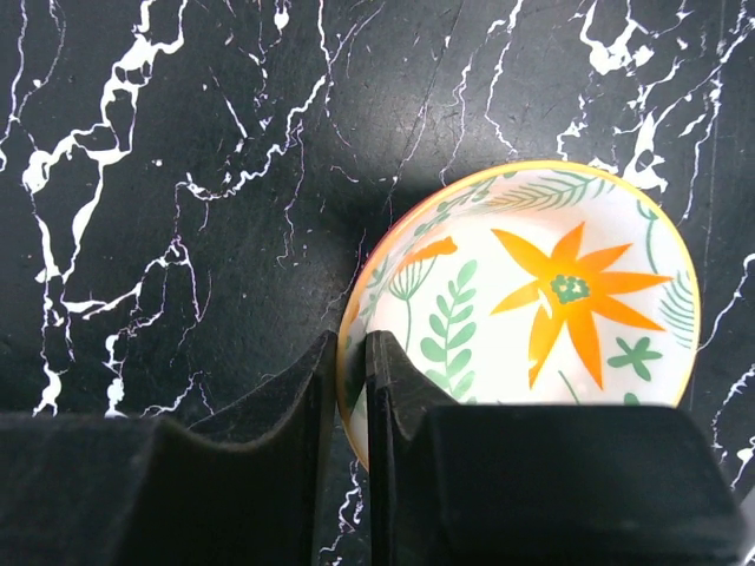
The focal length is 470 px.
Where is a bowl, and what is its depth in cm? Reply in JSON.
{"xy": [538, 282], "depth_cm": 18.0}
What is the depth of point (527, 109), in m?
0.193
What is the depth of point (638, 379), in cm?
15.8
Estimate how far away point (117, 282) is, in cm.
22.0
